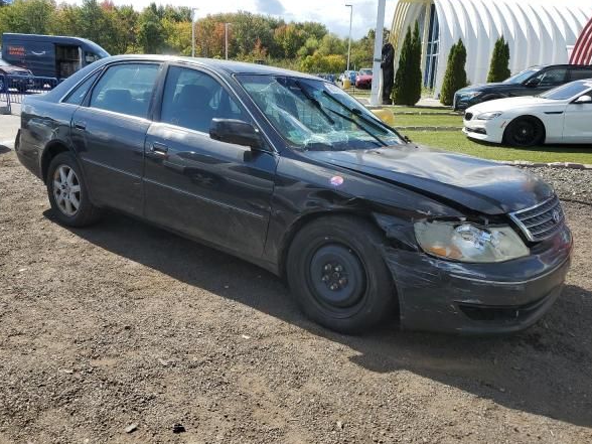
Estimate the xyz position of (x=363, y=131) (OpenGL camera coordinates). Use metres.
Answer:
(0.54, 0.71, -4.19)

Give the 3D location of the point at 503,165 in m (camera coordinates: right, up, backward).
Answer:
(1.51, 0.41, -3.85)

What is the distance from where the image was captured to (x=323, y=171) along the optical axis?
3.36 meters

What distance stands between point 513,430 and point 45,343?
2.57 m

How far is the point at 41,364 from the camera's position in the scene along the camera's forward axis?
9.49 ft

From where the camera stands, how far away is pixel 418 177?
322cm

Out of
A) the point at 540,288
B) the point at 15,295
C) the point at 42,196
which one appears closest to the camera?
the point at 540,288

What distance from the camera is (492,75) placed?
23496mm

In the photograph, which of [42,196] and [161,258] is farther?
[42,196]

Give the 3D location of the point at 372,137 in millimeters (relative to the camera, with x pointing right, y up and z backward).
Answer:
(592, 658, -4147)

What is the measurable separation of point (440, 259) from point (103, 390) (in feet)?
6.22

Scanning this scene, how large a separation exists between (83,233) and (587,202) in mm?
5869

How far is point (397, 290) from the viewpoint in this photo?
309 centimetres

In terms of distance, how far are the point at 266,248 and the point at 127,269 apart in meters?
1.34

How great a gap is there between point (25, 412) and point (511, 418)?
235 cm

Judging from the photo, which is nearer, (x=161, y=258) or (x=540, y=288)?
(x=540, y=288)

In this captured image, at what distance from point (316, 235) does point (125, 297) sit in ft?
4.80

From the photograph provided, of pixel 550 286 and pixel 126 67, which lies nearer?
pixel 550 286

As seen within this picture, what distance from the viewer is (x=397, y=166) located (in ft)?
11.1

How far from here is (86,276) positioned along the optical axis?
161 inches

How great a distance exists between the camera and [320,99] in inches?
169

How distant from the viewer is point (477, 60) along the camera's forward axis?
1197 inches

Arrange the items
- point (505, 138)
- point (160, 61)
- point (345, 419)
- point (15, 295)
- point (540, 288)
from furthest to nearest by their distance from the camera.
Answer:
point (505, 138) > point (160, 61) > point (15, 295) > point (540, 288) > point (345, 419)
